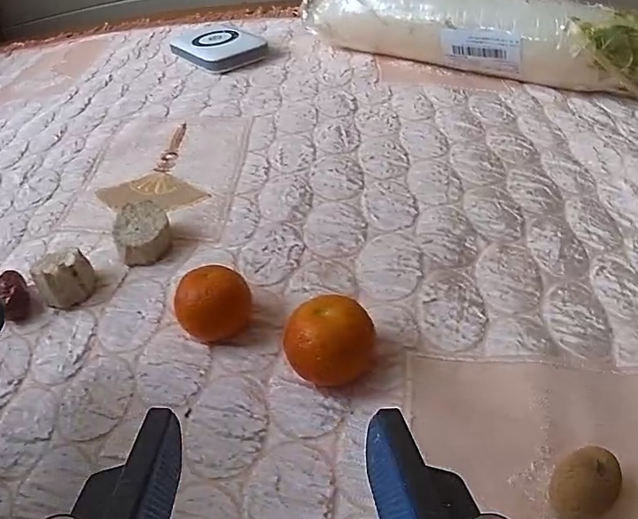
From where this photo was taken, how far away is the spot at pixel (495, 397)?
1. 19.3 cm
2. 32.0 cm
1

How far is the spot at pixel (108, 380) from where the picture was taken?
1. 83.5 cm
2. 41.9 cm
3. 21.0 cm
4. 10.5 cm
3

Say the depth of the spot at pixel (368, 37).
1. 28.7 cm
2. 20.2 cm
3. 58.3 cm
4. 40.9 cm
4

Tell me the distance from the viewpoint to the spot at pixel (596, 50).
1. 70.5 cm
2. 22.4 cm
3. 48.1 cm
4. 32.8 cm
4

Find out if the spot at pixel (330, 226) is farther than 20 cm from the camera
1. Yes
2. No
1

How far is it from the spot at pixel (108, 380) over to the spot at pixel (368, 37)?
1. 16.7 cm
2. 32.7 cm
2

